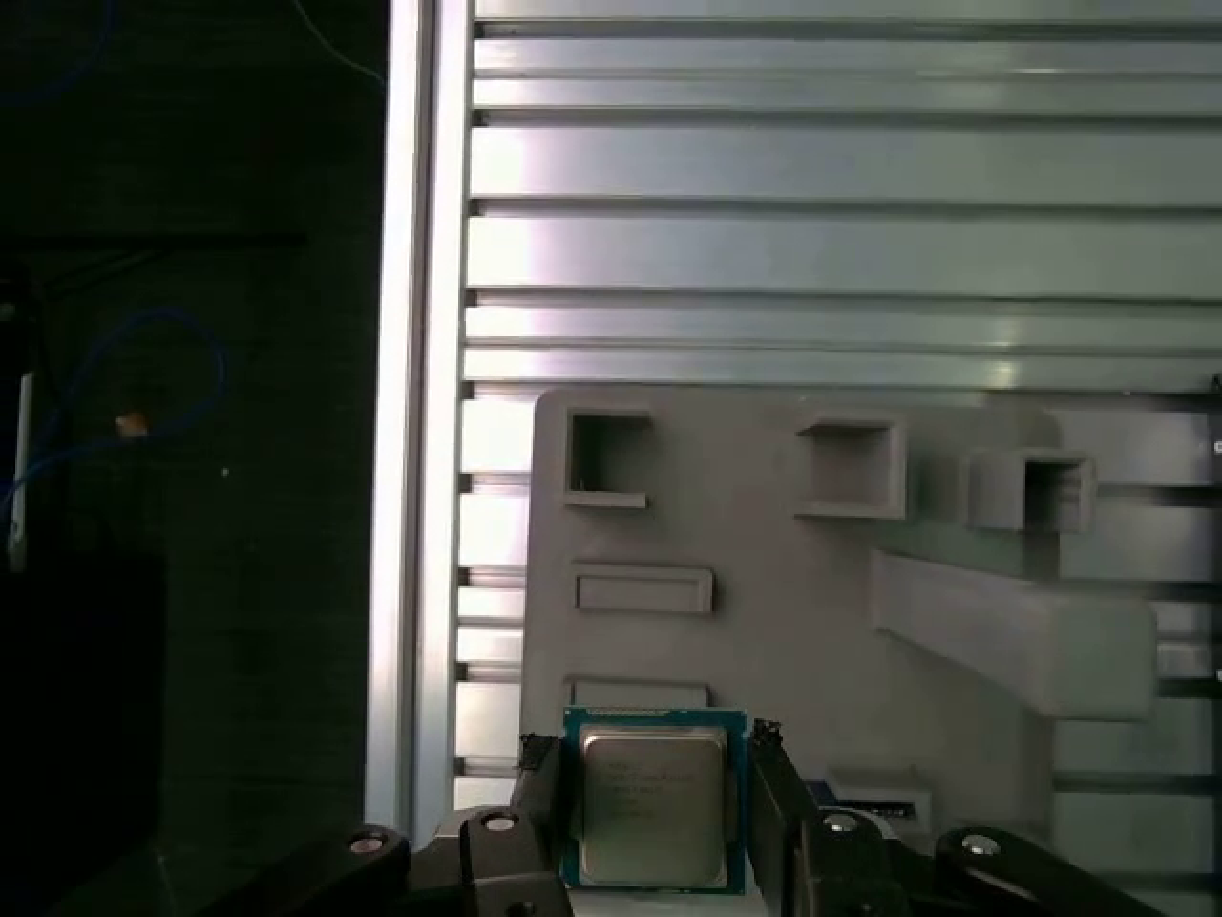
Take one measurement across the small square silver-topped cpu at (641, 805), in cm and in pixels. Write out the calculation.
Actual size ≈ 2.9 cm
Edges: (583, 805), (732, 807)
Size in pixels = √((732 - 583)² + (807 - 805)²) = 149 px
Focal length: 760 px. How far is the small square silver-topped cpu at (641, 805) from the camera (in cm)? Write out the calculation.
Distance = focal length · actual size / size in pixels = 760 · 2.9 / 149 = 14.8 cm
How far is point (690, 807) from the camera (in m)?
0.145
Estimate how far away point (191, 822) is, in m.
1.160
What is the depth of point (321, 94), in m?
1.204
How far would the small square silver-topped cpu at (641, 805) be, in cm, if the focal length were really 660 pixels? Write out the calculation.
Distance = focal length · actual size / size in pixels = 660 · 2.9 / 149 = 12.8 cm
